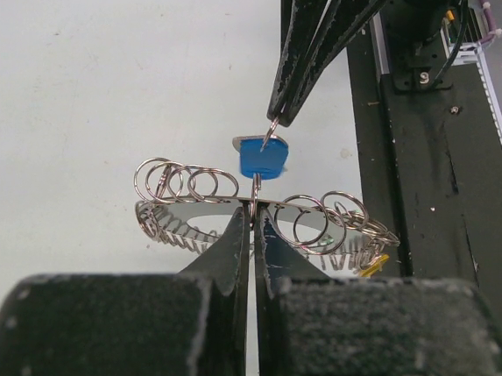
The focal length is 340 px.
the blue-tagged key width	0.9 inches.
